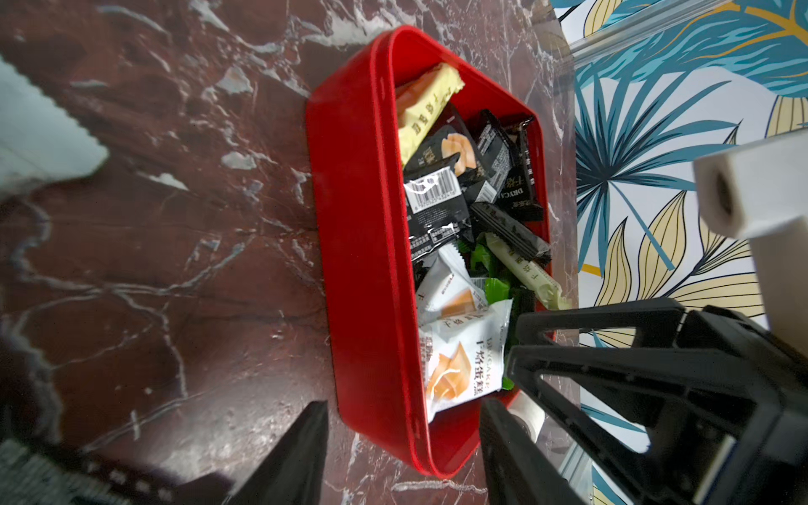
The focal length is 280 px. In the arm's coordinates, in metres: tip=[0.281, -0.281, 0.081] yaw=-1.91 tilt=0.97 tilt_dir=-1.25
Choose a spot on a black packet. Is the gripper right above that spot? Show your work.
Black packet: at (439, 219)
Where the gripper would land: (301, 368)
Offset right in the picture ≈ 0.051 m
Offset up in the picture ≈ 0.070 m
Picture right, in the arm's axes = (cos(yaw), sin(yaw)) = (cos(-1.91), sin(-1.91)) = (-0.333, -0.943)
Picture up, in the arm's axes = (-sin(yaw), cos(yaw)) = (0.943, -0.333)
Move = offset right × picture right + offset up × picture up = 0.051 × (-0.333, -0.943) + 0.070 × (0.943, -0.333) = (0.049, -0.071) m
Target = tip + move = (0.281, -0.281) + (0.049, -0.071) = (0.330, -0.352) m
Distance to move = √(0.049² + (-0.071)²) = 0.086 m
Lined up (within 0.02 m)? 0.086 ≥ 0.02, so no
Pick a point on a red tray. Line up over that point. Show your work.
Red tray: at (352, 123)
Where the gripper would land: (301, 368)
Offset right in the picture ≈ -0.001 m
Offset up in the picture ≈ 0.102 m
Picture right, in the arm's axes = (cos(yaw), sin(yaw)) = (cos(-1.91), sin(-1.91)) = (-0.333, -0.943)
Picture up, in the arm's axes = (-sin(yaw), cos(yaw)) = (0.943, -0.333)
Move = offset right × picture right + offset up × picture up = -0.001 × (-0.333, -0.943) + 0.102 × (0.943, -0.333) = (0.097, -0.033) m
Target = tip + move = (0.281, -0.281) + (0.097, -0.033) = (0.378, -0.314) m
Distance to move = √(0.097² + (-0.033)²) = 0.102 m
Lined up already (within 0.02 m)? 0.102 ≥ 0.02, so no
